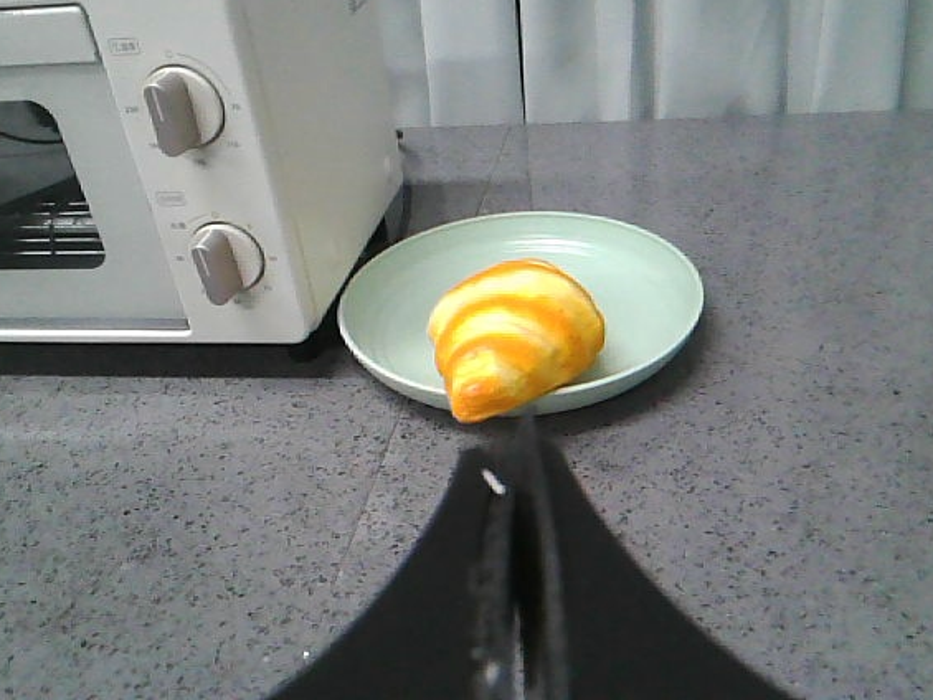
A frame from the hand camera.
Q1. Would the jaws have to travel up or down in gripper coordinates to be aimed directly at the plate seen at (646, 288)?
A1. down

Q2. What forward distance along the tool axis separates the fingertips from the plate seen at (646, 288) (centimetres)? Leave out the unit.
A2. 34.1

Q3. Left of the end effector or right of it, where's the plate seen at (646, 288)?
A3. right

